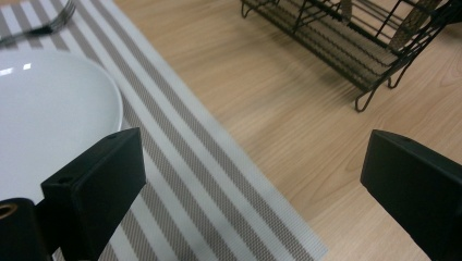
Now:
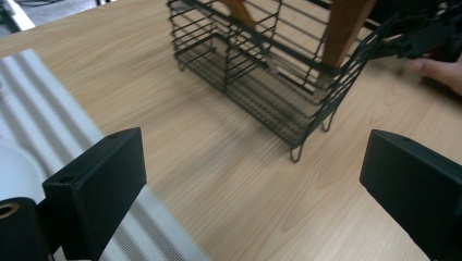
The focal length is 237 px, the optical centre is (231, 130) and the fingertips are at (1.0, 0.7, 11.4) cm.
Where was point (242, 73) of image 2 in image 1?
[316, 20]
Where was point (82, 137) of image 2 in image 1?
[148, 65]
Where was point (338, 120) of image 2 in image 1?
[406, 79]
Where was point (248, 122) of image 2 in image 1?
[312, 70]
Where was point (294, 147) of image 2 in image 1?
[364, 93]
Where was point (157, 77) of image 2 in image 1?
[219, 21]
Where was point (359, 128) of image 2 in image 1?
[427, 90]
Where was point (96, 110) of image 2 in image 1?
[161, 43]
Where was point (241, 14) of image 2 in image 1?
out of view
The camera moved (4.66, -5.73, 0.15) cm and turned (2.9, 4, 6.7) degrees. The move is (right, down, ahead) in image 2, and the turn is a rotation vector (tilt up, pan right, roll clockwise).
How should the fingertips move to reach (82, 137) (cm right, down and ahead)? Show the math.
Match in image 1: (148, 65)
Lens distortion: small
Corrected for the turn = (148, 65) rotated by (-2.9, -4, -6.7) degrees = (124, 87)
Disparity in y = 87 - 137 = -50 px
Pixels from centre = 87 - 130 = -43 px
Depth = (focal length · move down - pixels from centre · move ahead) / disparity = (237 · (-5.73) - (-43) · 0.15) / (-50) = (-1358.01 - (-6.45)) / (-50) = -1351.56 / (-50) = 27.0 cm
Right of the camera = (x - centre x) · depth / focal length = (82 - 231) · 27.0 / 237 = -17.0 cm
Down from the camera = (y - centre y) · depth / focal length = (137 - 130) · 27.0 / 237 = 0.8 cm
Offset = (right, down, depth) - fingertips = (-17.0, 0.8, 27.0) - (1.0, 0.7, 11.4) = (-18.0, 0.1, 15.6) cm
If I closed now, would that point be between the fingertips? no
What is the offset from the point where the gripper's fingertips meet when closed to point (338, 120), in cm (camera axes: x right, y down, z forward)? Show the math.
Match in image 1: (406, 79)
Lens distortion: small
Corrected for the turn = (406, 79) rotated by (-2.9, -4, -6.7) degrees = (374, 76)
Disparity in y = 76 - 120 = -44 px
Pixels from centre = 76 - 130 = -54 px
Depth = (focal length · move down - pixels from centre · move ahead) / disparity = (237 · (-5.73) - (-54) · 0.15) / (-44) = (-1358.01 - (-8.1)) / (-44) = -1349.91 / (-44) = 30.7 cm
Right of the camera = (x - centre x) · depth / focal length = (338 - 231) · 30.7 / 237 = 13.9 cm
Down from the camera = (y - centre y) · depth / focal length = (120 - 130) · 30.7 / 237 = -1.3 cm
Offset = (right, down, depth) - fingertips = (13.9, -1.3, 30.7) - (1.0, 0.7, 11.4) = (12.9, -2.0, 19.3) cm
If I closed now, would that point be between the fingertips? no
